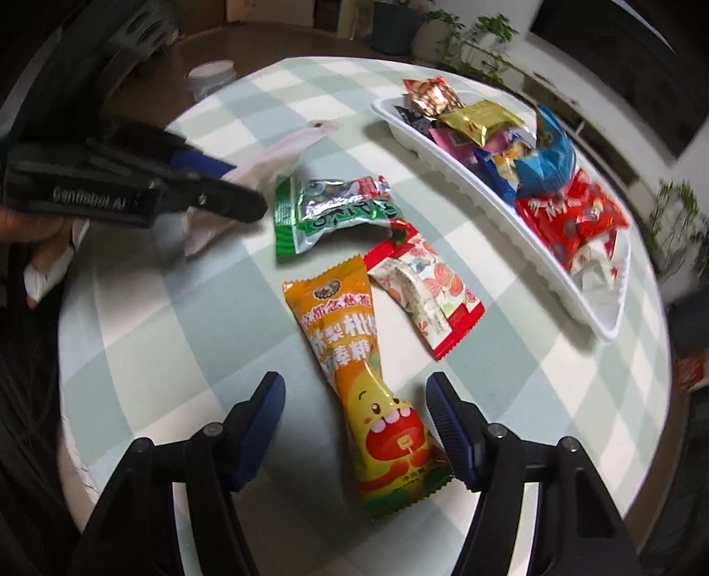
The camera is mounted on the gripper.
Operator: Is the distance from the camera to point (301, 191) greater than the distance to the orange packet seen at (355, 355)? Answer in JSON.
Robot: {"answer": true}
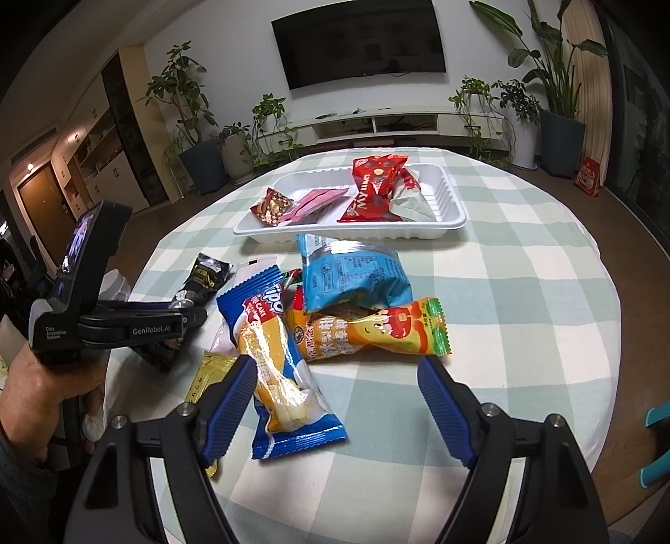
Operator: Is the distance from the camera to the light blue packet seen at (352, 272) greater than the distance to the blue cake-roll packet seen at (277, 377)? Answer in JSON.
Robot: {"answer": true}
